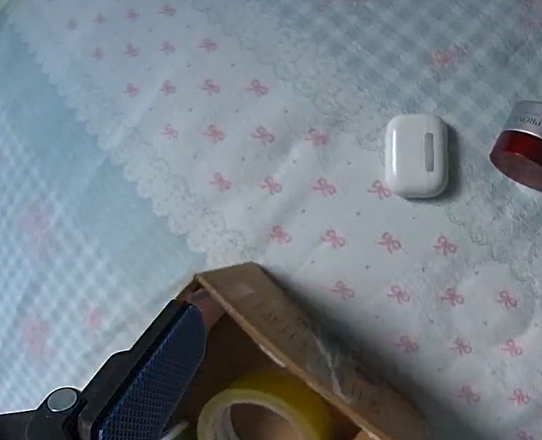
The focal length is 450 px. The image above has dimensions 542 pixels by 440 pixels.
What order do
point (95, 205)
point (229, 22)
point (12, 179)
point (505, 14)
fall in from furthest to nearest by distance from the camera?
point (12, 179) > point (95, 205) > point (229, 22) > point (505, 14)

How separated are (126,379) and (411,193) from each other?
24.4cm

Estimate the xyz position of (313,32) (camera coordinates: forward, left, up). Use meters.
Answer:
(0.324, -0.028, 0.144)

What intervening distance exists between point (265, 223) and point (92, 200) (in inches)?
6.47

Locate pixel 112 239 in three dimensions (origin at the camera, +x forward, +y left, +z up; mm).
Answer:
(372, 139, -19)

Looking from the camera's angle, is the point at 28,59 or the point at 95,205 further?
the point at 28,59

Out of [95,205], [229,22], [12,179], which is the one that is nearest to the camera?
[229,22]

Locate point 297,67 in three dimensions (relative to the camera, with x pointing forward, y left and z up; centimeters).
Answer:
(32.8, -1.7, 11.5)

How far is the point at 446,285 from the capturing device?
0.976 ft

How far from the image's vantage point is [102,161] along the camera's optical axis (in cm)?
37.7

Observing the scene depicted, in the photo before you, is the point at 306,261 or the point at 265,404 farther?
the point at 306,261

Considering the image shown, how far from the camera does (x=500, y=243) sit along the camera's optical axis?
28.5 cm

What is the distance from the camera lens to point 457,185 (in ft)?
0.965

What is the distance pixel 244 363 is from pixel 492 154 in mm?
237

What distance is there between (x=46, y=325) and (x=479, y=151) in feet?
1.374

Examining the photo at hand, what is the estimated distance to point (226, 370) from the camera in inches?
13.35

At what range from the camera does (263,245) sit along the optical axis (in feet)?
1.103

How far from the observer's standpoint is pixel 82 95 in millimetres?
389

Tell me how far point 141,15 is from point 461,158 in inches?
12.10

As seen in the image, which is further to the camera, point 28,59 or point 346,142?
point 28,59

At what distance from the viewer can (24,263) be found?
406 mm

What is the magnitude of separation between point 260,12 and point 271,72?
55mm

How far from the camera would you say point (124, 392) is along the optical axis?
89 mm
